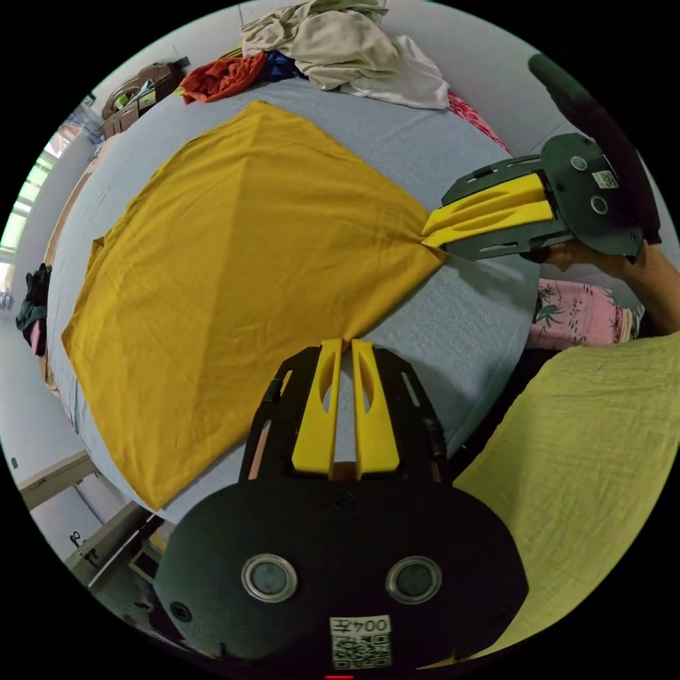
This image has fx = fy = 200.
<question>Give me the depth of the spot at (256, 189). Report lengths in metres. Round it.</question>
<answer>The spot at (256, 189) sits about 0.18 m away.</answer>
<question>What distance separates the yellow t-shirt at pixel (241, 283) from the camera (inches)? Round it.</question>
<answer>Depth: 7 in.</answer>
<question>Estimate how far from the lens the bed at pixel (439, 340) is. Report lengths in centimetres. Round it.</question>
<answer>Estimated at 21 cm.</answer>
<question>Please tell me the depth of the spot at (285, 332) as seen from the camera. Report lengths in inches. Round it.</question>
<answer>Somewhere near 8 in.</answer>
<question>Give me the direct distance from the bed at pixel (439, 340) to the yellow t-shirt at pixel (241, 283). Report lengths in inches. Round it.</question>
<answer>Somewhere around 9 in.</answer>
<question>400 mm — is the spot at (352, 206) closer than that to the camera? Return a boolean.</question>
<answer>True</answer>
